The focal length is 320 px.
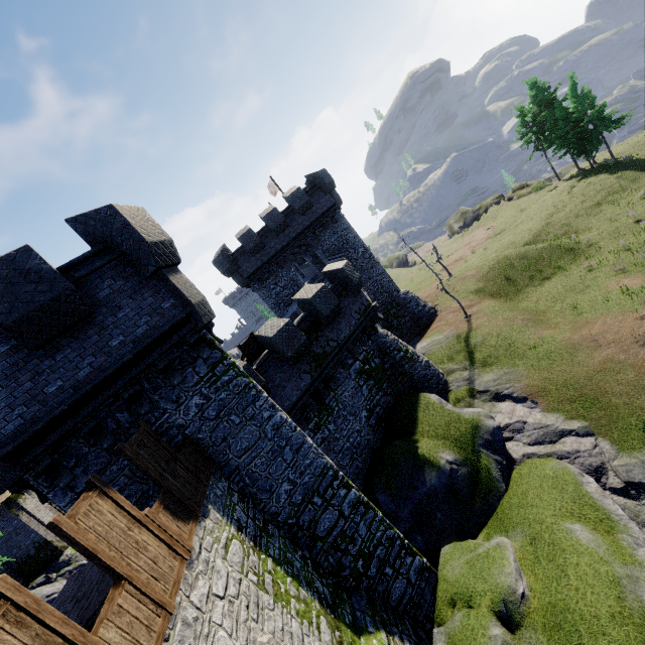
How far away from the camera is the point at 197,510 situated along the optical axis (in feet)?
22.1

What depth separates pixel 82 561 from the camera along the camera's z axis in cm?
2242

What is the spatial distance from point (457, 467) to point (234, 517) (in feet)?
34.7

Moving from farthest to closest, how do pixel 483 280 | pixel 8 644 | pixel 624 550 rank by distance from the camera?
pixel 483 280 > pixel 624 550 > pixel 8 644

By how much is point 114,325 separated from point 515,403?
1709 cm

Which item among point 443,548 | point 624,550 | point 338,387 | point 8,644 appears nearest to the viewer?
point 8,644

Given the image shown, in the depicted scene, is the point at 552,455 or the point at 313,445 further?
the point at 552,455

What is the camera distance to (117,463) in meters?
7.58

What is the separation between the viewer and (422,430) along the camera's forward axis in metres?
16.5

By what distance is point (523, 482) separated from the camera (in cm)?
1277

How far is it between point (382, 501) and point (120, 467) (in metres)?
12.3

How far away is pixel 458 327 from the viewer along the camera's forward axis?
23.8 m

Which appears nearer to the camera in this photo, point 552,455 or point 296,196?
point 552,455

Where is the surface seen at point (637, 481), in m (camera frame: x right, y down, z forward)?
(10.77, 5.43, 11.02)

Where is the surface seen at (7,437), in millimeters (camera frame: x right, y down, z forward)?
(-6226, 2281, 6375)

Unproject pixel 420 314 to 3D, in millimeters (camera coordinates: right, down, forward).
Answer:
(8531, -656, 28000)

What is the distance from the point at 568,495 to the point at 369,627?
7636 millimetres

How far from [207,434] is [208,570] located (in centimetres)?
337

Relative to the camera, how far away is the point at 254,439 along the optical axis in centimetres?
937

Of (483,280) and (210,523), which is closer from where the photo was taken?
(210,523)

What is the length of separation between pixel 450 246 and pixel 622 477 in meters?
58.2

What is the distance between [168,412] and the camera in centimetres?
837

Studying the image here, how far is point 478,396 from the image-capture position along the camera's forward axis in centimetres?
1762
